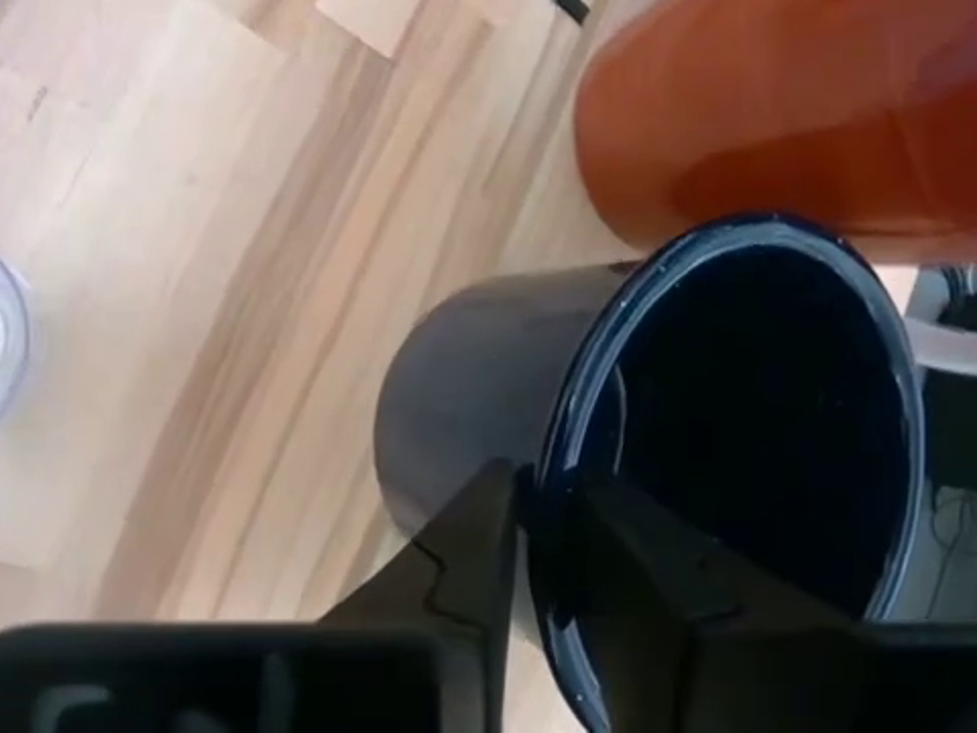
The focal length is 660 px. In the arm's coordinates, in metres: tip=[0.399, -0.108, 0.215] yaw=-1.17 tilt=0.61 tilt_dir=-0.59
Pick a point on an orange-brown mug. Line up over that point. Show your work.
Orange-brown mug: at (921, 121)
Going straight down, the gripper lands at: (266, 391)
Error right in the picture ≈ 0.062 m
Error up in the picture ≈ 0.063 m
Picture right, in the arm's axes = (cos(yaw), sin(yaw)) = (cos(-1.17), sin(-1.17)) = (0.390, -0.921)
Picture up, in the arm's axes = (-sin(yaw), cos(yaw)) = (0.921, 0.390)
Move = error right × picture right + error up × picture up = 0.062 × (0.390, -0.921) + 0.063 × (0.921, 0.390) = (0.082, -0.033) m
Goal = tip + move = (0.399, -0.108) + (0.082, -0.033) = (0.481, -0.141) m
Distance to move = √(0.082² + (-0.033)²) = 0.088 m
Already lined up (within 0.02 m)? 0.088 ≥ 0.02, so no
